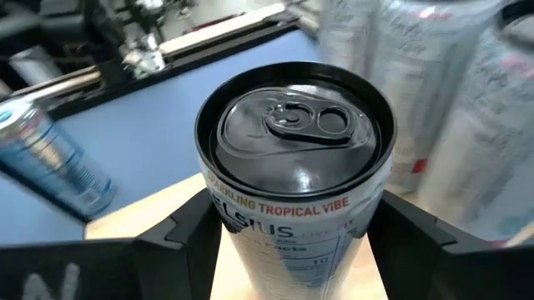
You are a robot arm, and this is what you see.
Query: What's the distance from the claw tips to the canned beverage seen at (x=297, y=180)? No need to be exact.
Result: 2 in
